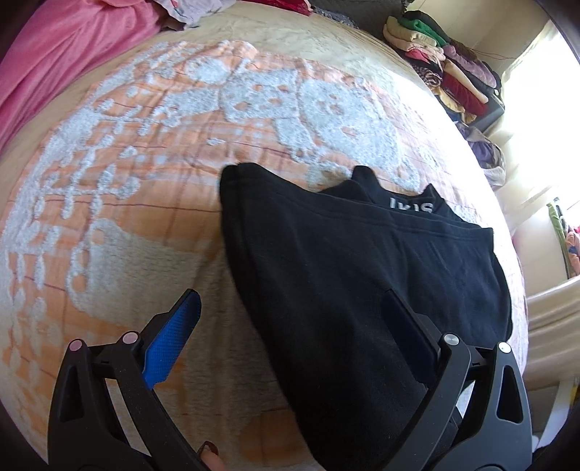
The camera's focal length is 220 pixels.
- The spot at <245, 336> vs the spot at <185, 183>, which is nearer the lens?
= spot at <245, 336>
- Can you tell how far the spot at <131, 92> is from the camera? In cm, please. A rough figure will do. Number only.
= 19
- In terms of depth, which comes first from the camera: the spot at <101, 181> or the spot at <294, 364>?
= spot at <294, 364>
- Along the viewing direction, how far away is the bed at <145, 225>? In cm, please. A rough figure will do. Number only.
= 14
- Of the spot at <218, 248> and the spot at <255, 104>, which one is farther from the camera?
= spot at <255, 104>
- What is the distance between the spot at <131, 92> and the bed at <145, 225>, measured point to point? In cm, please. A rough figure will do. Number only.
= 20
